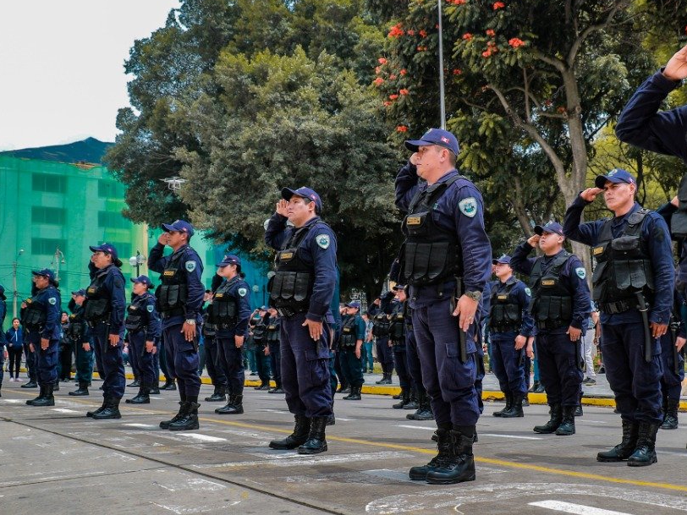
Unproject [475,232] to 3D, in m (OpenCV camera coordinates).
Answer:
(0.82, -0.16, 5.61)

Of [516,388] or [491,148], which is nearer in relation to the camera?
[516,388]

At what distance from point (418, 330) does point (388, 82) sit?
16.3m

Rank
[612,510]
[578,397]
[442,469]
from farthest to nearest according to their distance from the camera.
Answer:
[578,397] > [442,469] > [612,510]

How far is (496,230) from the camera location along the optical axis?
97.5 ft

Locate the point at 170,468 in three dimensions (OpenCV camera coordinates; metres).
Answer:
(-1.19, 1.46, 6.27)

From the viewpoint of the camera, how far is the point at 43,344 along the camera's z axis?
12884 mm

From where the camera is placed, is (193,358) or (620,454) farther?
(193,358)

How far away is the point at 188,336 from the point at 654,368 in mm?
4836

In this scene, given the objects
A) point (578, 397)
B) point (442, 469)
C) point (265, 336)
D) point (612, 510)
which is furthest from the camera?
point (265, 336)

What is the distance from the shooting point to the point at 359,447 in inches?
301

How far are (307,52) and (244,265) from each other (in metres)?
20.3

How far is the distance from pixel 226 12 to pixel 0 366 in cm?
1991

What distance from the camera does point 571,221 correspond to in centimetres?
701

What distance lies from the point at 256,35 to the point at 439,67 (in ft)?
43.2

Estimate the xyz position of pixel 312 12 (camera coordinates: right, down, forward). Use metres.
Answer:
(-1.05, -8.40, 31.34)

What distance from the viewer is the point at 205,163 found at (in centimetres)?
2858

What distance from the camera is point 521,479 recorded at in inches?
222

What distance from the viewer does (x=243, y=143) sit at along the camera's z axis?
25.9 metres

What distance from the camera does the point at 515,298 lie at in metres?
11.6

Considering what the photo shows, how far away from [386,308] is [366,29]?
15657 millimetres

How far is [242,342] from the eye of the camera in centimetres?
1267
